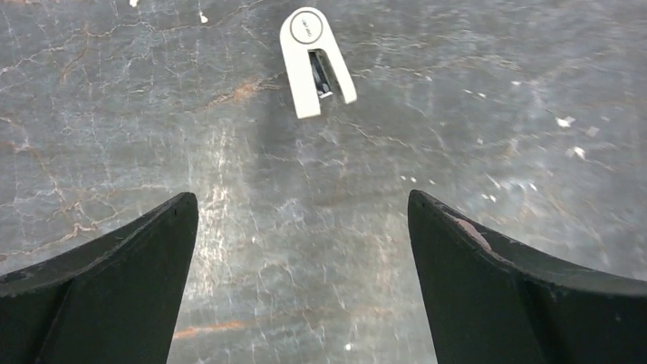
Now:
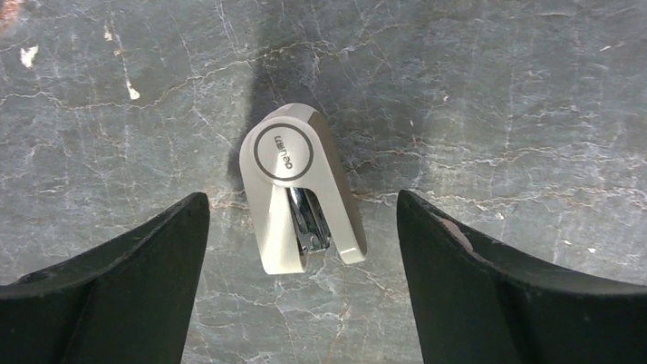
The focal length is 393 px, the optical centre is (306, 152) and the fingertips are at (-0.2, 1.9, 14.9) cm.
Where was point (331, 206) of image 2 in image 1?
[335, 58]
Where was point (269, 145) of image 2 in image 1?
[299, 24]
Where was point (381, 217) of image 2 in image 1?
[360, 86]
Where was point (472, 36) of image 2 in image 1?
out of view
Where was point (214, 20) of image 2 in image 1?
out of view
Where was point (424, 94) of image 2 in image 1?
[376, 9]
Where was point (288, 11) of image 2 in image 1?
out of view
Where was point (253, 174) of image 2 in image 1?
[289, 44]
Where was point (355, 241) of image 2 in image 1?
[351, 86]
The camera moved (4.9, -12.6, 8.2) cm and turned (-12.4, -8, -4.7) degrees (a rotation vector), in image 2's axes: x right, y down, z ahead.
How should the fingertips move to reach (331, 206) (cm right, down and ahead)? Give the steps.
In image 1: (335, 58)
Lens distortion: small
Corrected for the turn = (335, 58) rotated by (12.4, 8, 4.7) degrees = (408, -36)
Parallax in y = -36 - 206 = -242 px
Pixels from centre = -36 - 152 = -188 px
Depth = (focal length · move down - pixels from centre · move ahead) / parallax = (393 · (-12.6) - (-188) · 8.2) / (-242) = (-4951.8 - (-1541.6)) / (-242) = -3410.2 / (-242) = 14.1 cm
Right of the camera = (x - centre x) · depth / focal length = (331 - 306) · 14.1 / 393 = 0.9 cm
Down from the camera = (y - centre y) · depth / focal length = (206 - 152) · 14.1 / 393 = 1.9 cm
From the fingertips = (right, down, depth) - fingertips = (0.9, 1.9, 14.1) - (-0.2, 1.9, 14.9) = (1.1, 0.0, -0.8) cm
Between the fingers? yes
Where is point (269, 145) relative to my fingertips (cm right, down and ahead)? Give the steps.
In image 1: (299, 24)
Lens distortion: small
Corrected for the turn = (299, 24) rotated by (12.4, 8, 4.7) degrees = (372, -79)
Parallax in y = -79 - 145 = -224 px
Pixels from centre = -79 - 152 = -231 px
Depth = (focal length · move down - pixels from centre · move ahead) / parallax = (393 · (-12.6) - (-231) · 8.2) / (-224) = (-4951.8 - (-1894.2)) / (-224) = -3057.6 / (-224) = 13.7 cm
Right of the camera = (x - centre x) · depth / focal length = (269 - 306) · 13.7 / 393 = -1.3 cm
Down from the camera = (y - centre y) · depth / focal length = (145 - 152) · 13.7 / 393 = -0.2 cm
From the fingertips = (right, down, depth) - fingertips = (-1.3, -0.2, 13.7) - (-0.2, 1.9, 14.9) = (-1.1, -2.1, -1.2) cm
Between the fingers? no
